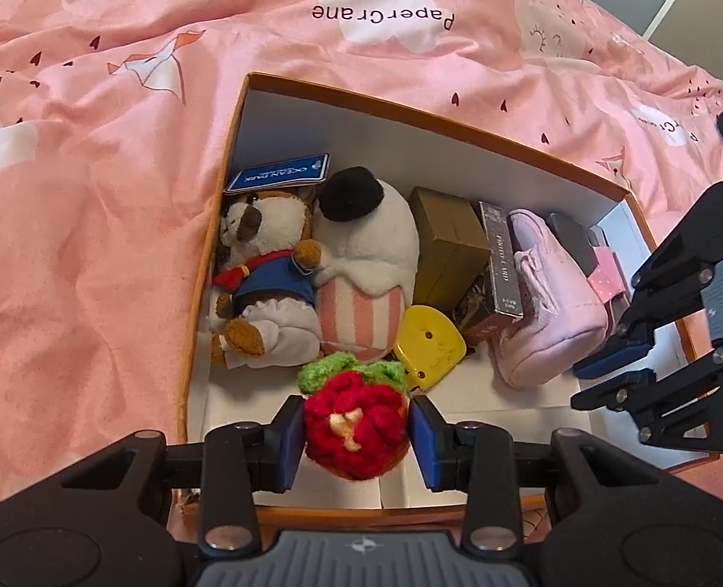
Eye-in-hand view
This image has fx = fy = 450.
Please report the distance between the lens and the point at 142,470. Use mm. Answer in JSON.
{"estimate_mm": 75}

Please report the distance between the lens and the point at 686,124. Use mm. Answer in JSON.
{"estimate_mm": 656}

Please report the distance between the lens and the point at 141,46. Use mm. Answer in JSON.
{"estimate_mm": 361}

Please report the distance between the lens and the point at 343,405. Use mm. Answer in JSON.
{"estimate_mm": 142}

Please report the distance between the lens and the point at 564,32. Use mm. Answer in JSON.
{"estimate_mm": 664}

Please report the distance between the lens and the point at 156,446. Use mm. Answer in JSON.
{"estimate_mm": 87}

